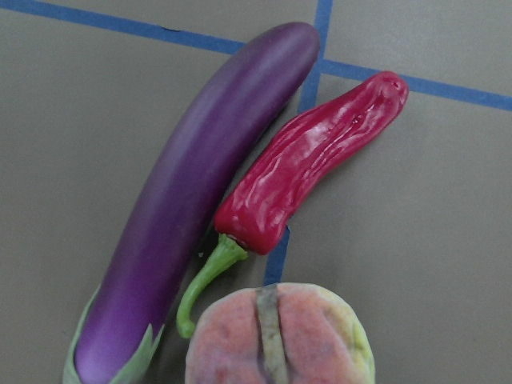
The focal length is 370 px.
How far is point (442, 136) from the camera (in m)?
0.231
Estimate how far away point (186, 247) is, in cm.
18.4
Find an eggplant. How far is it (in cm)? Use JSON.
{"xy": [222, 124], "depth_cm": 19.0}
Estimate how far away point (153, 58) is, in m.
0.238
